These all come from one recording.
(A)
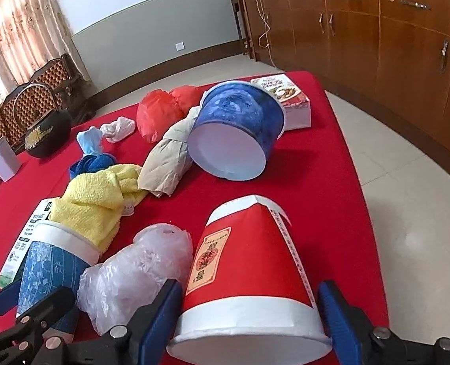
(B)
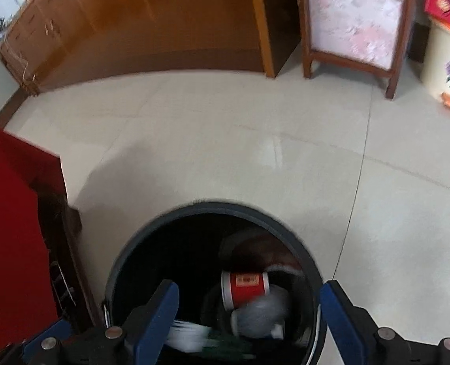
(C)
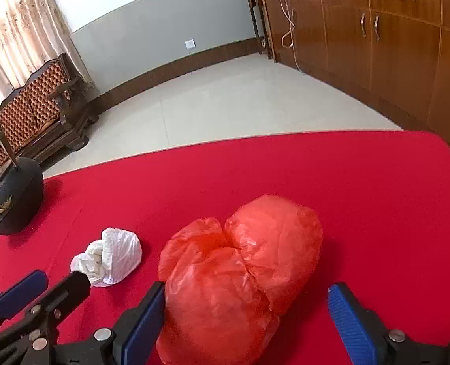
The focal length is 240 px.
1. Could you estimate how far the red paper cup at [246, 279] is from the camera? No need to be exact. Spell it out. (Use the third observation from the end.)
Nine centimetres
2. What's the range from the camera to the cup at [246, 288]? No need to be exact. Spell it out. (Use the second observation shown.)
Thirty-five centimetres
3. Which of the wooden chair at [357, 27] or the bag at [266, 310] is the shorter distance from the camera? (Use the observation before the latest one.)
The bag
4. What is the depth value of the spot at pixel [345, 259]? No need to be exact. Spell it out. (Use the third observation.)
Thirteen centimetres
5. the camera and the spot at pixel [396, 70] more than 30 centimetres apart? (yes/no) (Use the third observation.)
Yes
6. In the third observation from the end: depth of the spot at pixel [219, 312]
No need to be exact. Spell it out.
Eight centimetres
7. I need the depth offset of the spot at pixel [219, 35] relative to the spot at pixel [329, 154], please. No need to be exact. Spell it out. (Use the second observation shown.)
Fifteen centimetres
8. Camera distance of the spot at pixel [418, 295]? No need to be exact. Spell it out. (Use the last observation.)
Ten centimetres
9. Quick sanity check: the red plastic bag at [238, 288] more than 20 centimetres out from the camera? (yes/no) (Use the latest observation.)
No
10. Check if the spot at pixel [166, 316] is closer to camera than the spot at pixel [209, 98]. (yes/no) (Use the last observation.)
Yes
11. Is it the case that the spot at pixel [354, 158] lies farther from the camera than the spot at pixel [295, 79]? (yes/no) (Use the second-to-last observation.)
No
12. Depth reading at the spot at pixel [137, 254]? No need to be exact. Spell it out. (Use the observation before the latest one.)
Twenty-seven centimetres
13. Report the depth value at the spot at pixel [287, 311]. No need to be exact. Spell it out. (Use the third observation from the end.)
Eight centimetres
